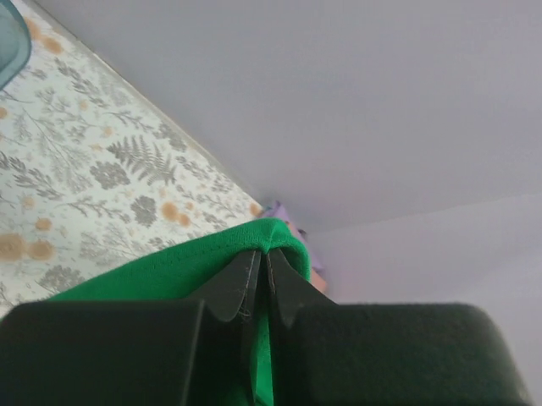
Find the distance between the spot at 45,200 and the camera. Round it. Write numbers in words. fifty centimetres
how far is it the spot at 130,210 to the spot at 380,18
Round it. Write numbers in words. fifty-three centimetres
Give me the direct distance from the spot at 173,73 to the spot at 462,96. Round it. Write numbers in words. fifty-five centimetres
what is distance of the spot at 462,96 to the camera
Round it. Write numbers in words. sixty centimetres
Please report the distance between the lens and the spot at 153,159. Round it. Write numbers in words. sixty-eight centimetres
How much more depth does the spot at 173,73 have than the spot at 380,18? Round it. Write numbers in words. fourteen centimetres
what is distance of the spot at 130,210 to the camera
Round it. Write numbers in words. sixty-one centimetres
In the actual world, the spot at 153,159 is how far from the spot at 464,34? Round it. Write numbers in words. fifty-nine centimetres
